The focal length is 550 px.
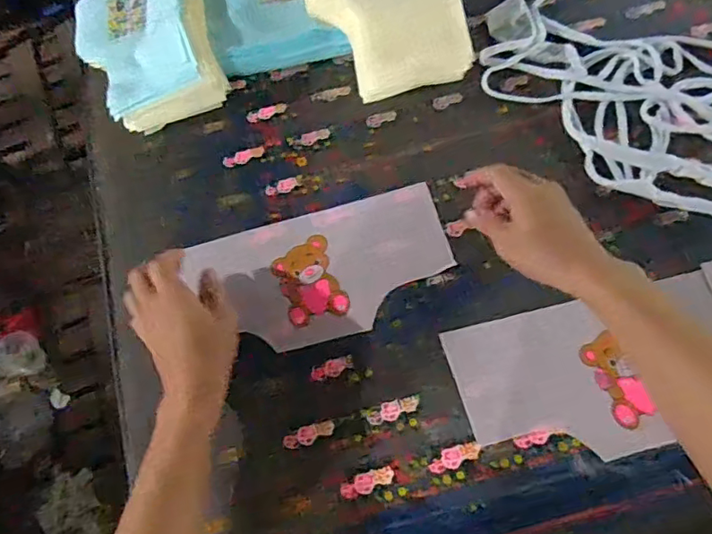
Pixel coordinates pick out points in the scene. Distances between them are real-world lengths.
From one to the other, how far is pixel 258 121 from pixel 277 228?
0.142 metres

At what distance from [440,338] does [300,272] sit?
149 mm

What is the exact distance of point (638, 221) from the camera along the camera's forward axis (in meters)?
0.548

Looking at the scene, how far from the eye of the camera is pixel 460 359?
0.508 meters

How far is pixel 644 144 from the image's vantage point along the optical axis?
576 mm

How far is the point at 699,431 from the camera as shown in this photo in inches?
14.89

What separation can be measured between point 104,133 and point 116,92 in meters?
0.060

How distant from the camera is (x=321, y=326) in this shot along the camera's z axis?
525mm

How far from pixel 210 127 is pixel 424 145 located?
243 mm

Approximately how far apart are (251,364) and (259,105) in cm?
30.6

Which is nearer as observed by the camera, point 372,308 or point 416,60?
point 372,308

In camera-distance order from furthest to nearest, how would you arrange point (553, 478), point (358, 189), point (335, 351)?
point (358, 189), point (335, 351), point (553, 478)

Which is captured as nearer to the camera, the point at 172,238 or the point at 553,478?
the point at 553,478

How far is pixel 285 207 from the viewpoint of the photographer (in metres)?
0.574

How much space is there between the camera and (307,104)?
62.4cm

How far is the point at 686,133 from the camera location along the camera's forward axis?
578mm

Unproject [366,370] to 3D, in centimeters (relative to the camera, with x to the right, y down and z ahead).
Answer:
(0.9, 9.5, 50.9)

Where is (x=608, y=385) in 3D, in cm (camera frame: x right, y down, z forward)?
(21.8, 10.3, 49.2)

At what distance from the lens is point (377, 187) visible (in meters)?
0.582

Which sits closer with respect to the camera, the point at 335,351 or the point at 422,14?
the point at 335,351

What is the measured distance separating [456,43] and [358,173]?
0.593 ft

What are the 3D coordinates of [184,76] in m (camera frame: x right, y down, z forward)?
(-0.187, -0.206, 0.581)

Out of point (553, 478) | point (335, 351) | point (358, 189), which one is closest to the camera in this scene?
point (553, 478)
